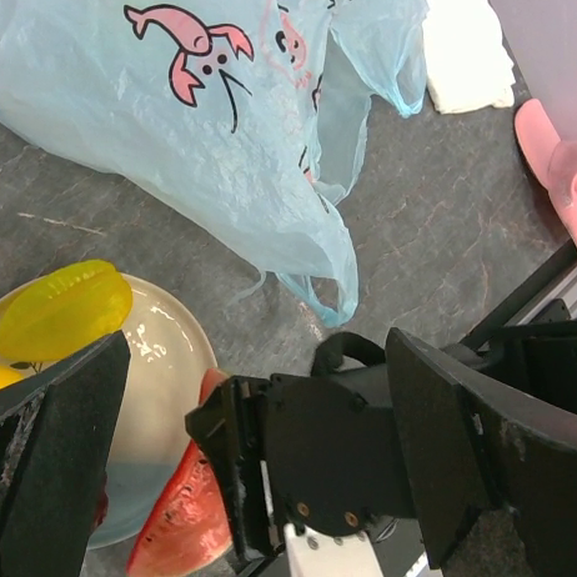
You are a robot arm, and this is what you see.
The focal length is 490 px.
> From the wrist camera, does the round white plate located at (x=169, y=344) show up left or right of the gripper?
left
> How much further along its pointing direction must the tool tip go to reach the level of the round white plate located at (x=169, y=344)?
14.3 cm
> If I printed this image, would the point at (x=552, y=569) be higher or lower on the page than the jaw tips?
lower
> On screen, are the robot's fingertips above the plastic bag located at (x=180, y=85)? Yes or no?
no
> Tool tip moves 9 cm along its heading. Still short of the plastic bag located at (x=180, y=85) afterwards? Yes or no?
yes
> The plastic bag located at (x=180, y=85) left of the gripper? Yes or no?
yes
